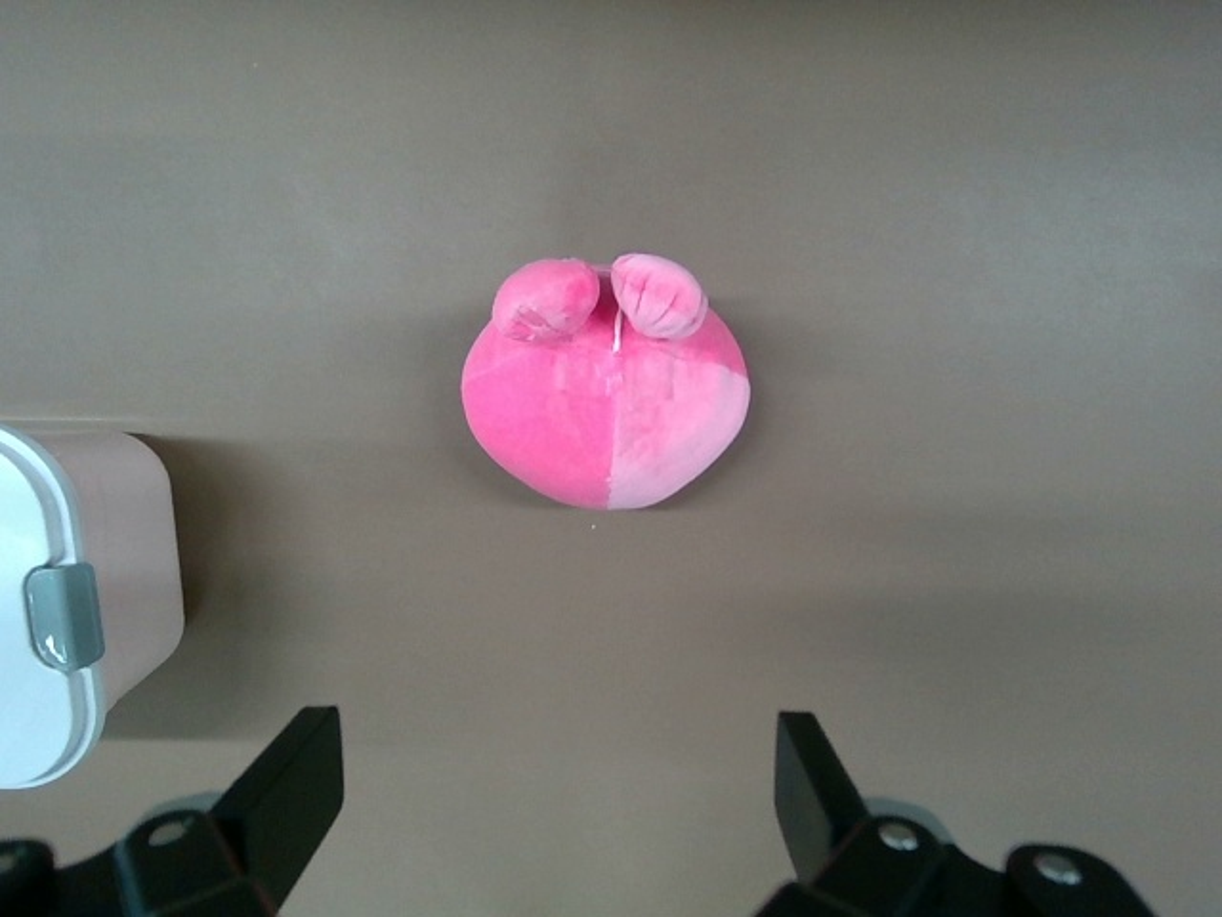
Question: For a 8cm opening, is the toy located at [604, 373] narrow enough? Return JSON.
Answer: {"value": false}

